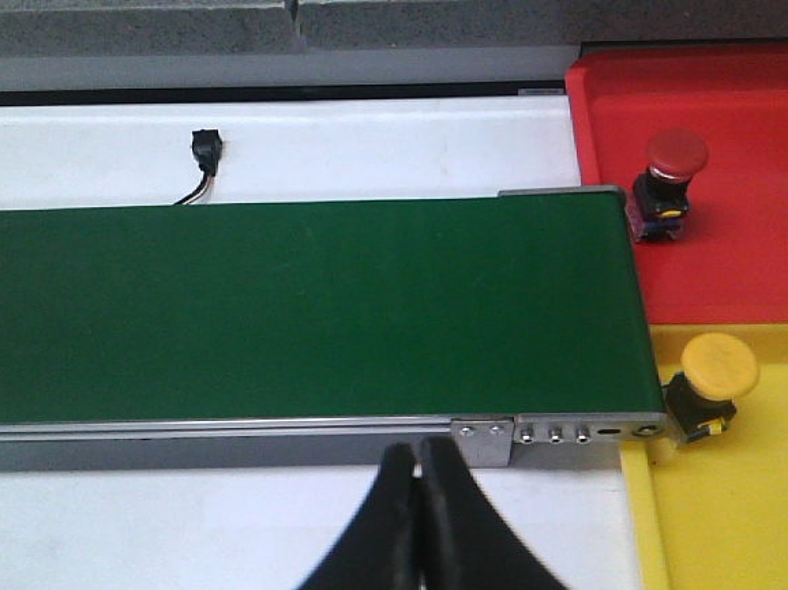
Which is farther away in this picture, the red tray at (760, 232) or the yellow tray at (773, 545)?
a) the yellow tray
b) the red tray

b

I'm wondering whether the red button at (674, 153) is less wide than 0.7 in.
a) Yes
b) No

b

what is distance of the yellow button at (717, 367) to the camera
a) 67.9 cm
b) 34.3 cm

b

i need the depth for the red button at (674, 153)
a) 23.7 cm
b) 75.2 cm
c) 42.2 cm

c

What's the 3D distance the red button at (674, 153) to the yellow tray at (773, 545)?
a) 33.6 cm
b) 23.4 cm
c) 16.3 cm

b

